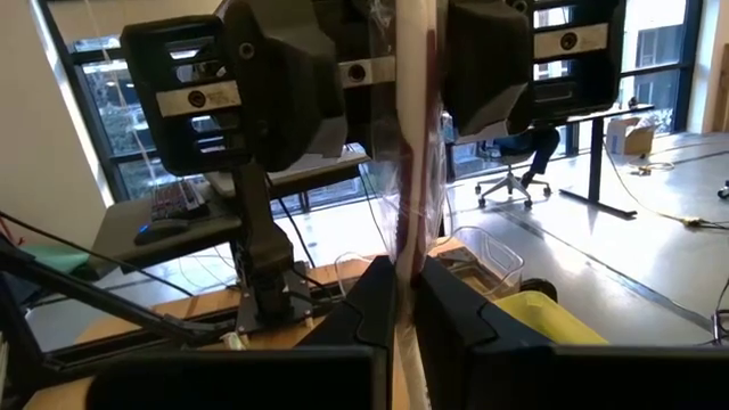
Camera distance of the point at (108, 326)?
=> 67 centimetres or so.
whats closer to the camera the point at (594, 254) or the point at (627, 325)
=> The point at (627, 325) is nearer.
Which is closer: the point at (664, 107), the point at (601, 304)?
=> The point at (601, 304), I think.
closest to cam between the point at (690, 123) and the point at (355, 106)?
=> Going with the point at (355, 106).
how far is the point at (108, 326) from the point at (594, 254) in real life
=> approx 258 centimetres
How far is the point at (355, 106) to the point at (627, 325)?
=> Straight line: 211 centimetres.
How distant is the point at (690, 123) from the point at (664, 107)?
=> That's roughly 36 centimetres.
